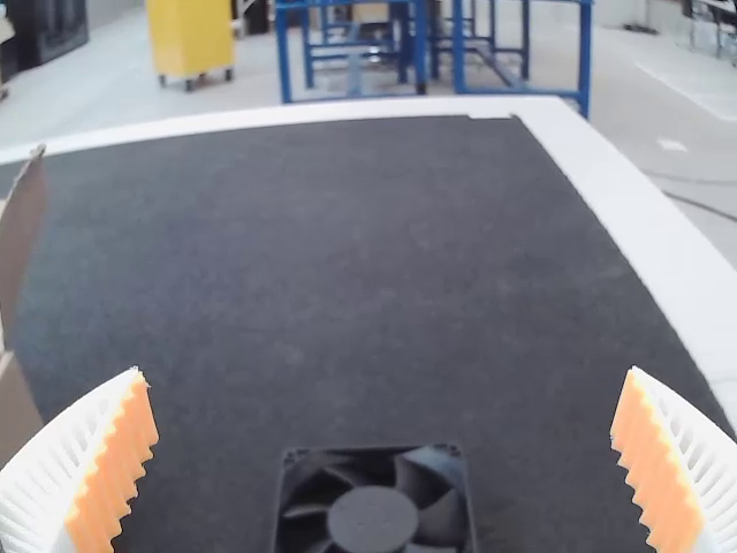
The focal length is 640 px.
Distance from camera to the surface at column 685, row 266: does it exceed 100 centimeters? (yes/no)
No.

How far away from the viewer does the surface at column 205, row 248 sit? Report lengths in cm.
It's 59.3 centimeters away.

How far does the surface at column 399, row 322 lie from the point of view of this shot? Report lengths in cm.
I'd estimate 47.4 centimeters.

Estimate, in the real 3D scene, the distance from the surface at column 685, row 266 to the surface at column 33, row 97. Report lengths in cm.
Just about 616.3 centimeters.

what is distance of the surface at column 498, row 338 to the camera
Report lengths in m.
Looks like 0.451 meters.

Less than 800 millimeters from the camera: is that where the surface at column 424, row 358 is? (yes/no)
Yes.

